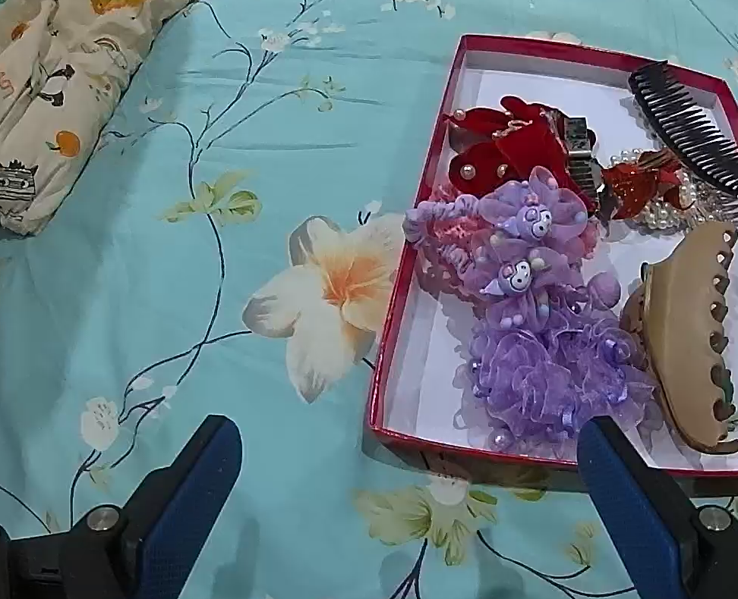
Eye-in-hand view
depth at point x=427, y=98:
305 mm
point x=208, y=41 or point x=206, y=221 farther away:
point x=208, y=41
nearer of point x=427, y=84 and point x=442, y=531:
point x=442, y=531
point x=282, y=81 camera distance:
340 mm
